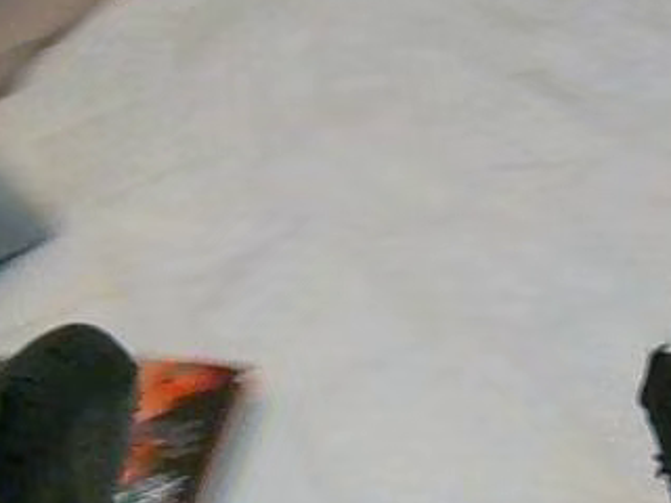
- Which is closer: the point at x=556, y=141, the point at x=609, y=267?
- the point at x=609, y=267
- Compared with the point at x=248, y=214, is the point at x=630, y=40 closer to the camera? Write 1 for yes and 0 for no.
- 0
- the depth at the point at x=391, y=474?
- 342 mm
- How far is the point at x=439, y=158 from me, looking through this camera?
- 526 mm
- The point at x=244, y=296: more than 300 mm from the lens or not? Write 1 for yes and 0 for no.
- 1
